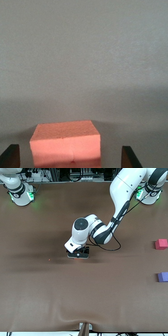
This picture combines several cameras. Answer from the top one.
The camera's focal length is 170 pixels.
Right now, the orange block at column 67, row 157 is 1 inch from the gripper tips.
